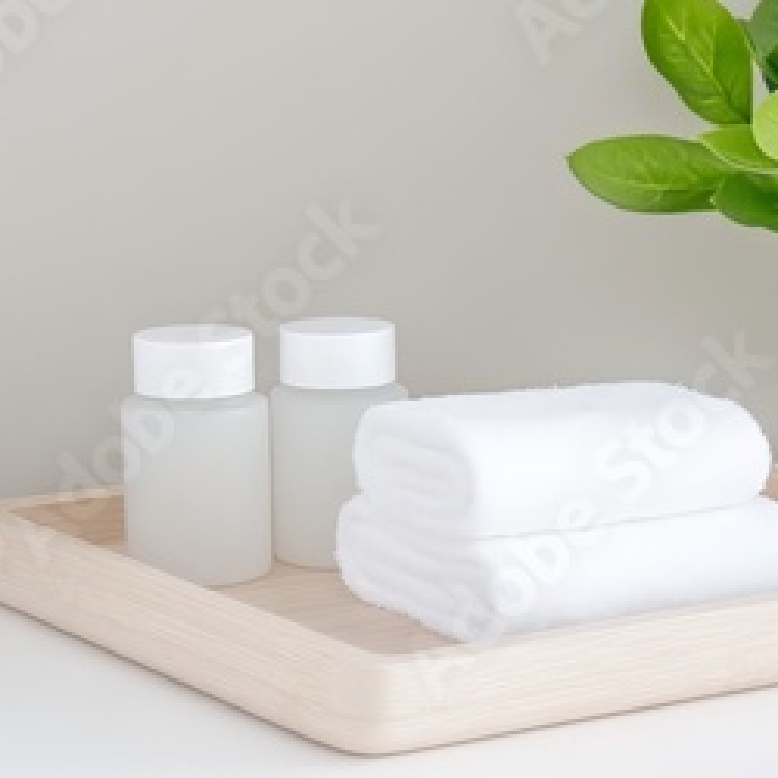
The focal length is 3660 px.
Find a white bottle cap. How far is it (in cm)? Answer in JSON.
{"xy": [194, 362], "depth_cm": 143.4}
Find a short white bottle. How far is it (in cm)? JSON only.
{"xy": [197, 455], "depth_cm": 145.4}
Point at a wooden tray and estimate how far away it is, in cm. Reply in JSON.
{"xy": [524, 676], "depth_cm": 130.1}
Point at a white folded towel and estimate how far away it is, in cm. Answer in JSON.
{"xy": [567, 564], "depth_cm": 134.7}
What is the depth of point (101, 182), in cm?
158.4
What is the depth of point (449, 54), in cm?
166.0
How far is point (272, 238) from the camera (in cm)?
162.9
